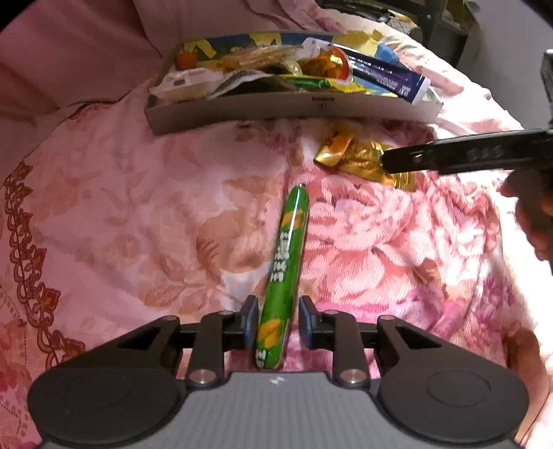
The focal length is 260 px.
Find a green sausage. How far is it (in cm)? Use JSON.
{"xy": [284, 272], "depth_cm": 15.8}
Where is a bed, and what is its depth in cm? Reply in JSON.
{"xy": [121, 207], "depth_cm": 18.6}
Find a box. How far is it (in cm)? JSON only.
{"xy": [290, 108], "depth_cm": 24.4}
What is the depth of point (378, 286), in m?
0.177
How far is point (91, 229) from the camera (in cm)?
17.2
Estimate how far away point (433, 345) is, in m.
0.069
